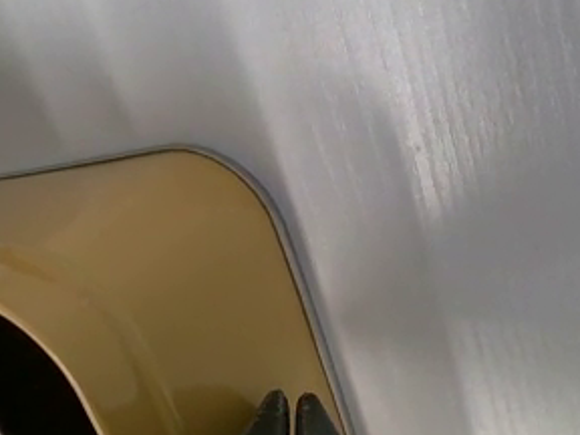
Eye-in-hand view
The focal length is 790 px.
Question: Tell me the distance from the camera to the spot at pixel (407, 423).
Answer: 16.6cm.

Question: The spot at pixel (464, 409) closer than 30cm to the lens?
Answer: Yes.

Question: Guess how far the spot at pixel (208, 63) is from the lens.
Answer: 15.2cm.

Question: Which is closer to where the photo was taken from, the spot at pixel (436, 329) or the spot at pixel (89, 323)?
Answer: The spot at pixel (89, 323).

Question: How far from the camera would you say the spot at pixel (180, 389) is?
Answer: 12.9cm.

